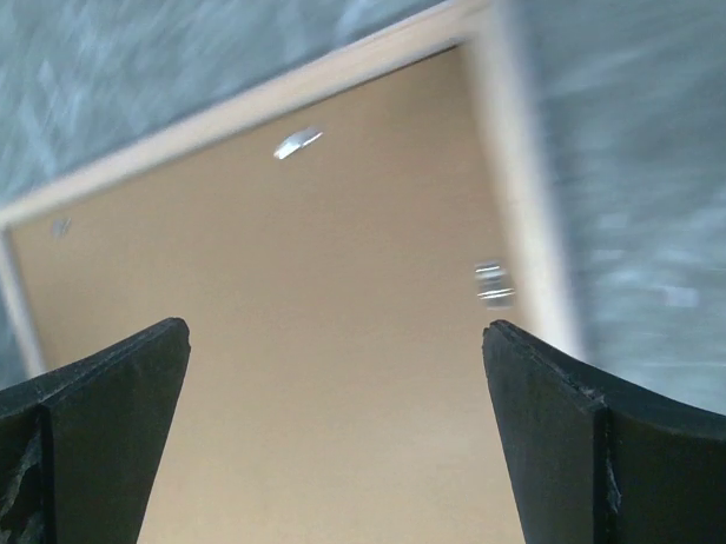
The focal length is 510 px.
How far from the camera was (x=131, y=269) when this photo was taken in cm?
36.2

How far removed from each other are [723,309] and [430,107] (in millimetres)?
145

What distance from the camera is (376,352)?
0.277 meters

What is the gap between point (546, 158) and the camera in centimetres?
21.7

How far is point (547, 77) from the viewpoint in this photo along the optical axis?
21.0cm

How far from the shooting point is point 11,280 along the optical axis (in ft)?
1.462

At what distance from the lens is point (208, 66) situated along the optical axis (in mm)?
295

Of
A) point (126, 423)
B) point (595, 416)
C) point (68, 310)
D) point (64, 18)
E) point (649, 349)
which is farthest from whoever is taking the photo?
point (68, 310)

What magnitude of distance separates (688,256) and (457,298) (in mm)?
96

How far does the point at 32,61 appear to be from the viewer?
37.4cm

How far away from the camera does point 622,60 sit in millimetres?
196

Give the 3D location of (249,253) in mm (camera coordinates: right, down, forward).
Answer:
(-69, -11, 307)

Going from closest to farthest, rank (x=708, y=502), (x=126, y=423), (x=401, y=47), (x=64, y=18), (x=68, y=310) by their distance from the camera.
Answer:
(x=708, y=502) < (x=126, y=423) < (x=401, y=47) < (x=64, y=18) < (x=68, y=310)

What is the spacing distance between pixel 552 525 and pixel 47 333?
45.8cm

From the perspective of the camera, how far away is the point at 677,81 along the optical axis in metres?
0.189

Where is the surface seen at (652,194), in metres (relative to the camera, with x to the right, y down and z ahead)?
(0.113, -0.030, 0.201)

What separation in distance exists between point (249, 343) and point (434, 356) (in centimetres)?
12.4

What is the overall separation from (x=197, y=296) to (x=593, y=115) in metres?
0.252

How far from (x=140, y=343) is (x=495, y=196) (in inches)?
6.50

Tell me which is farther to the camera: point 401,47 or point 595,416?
point 401,47

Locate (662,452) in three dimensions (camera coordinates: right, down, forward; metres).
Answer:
(0.038, 0.023, 0.064)

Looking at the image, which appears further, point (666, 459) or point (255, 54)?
point (255, 54)

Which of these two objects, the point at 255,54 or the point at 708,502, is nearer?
the point at 708,502
